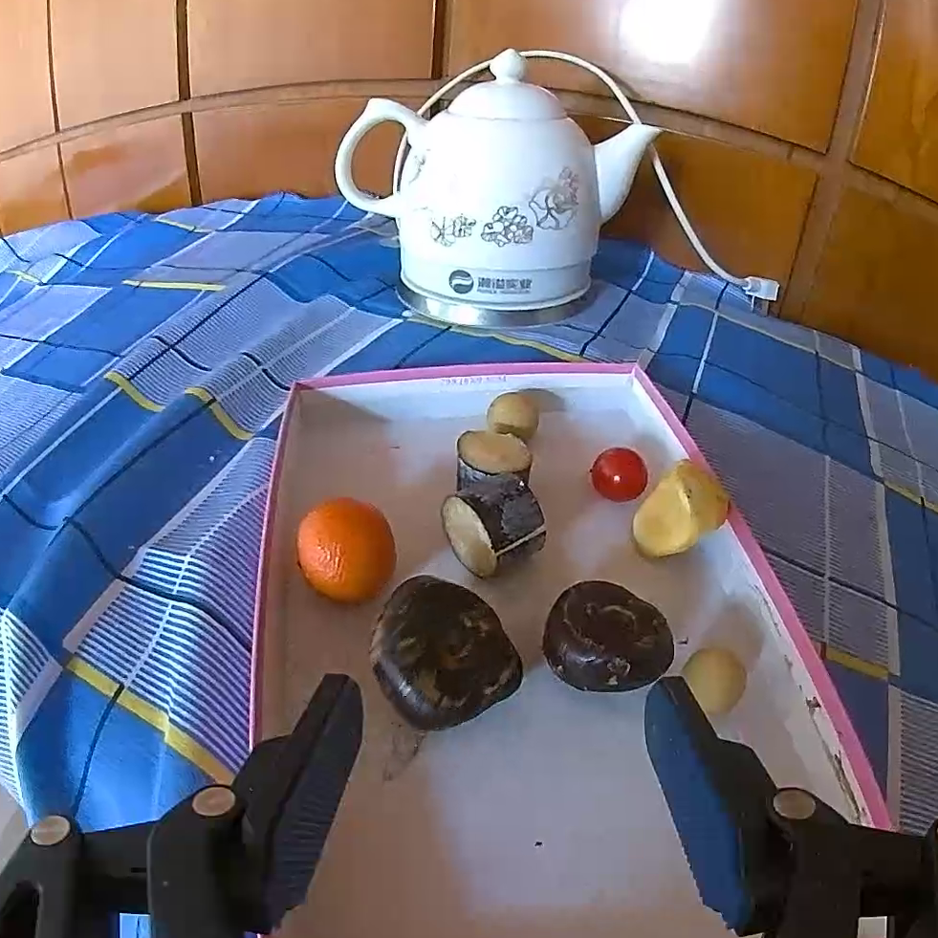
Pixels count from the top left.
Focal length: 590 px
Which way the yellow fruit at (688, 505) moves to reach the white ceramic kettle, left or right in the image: left.
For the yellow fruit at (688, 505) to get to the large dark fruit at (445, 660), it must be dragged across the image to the left.
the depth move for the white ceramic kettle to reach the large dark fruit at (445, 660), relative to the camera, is closer
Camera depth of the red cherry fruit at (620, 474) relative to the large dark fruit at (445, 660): farther.
